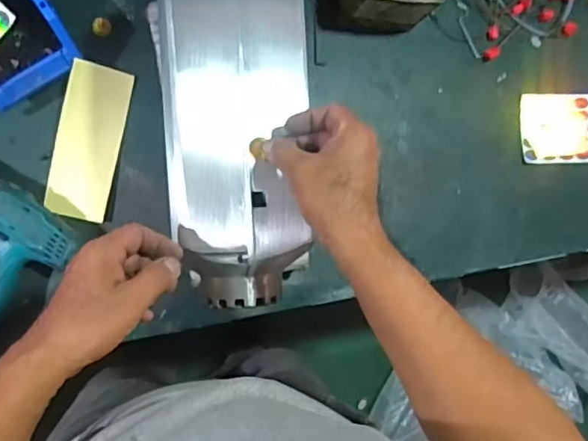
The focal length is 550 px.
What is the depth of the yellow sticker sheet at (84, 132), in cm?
66.6
